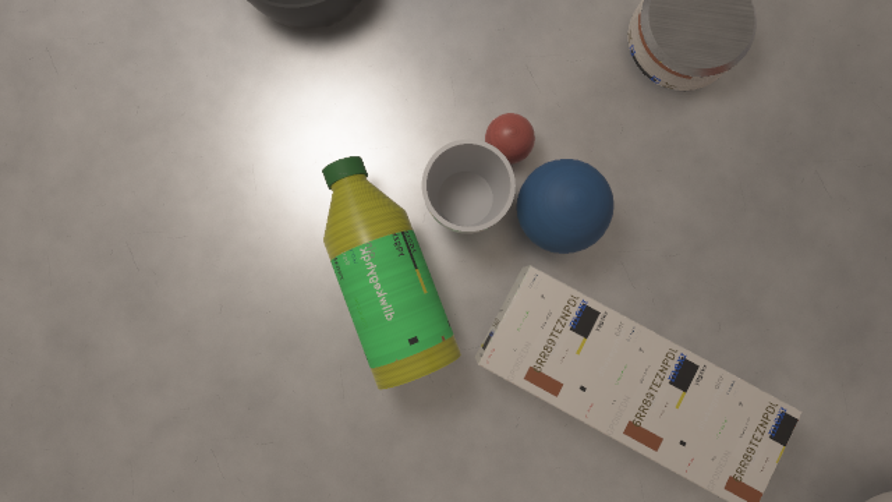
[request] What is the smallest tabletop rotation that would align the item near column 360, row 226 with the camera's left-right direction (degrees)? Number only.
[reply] 69
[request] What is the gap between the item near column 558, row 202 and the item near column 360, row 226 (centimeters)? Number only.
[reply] 7.2
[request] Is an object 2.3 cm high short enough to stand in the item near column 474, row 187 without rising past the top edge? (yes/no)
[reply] Yes
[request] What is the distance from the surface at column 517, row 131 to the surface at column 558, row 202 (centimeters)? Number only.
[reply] 6.6
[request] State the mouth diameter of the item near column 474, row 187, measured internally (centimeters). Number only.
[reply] 5.6
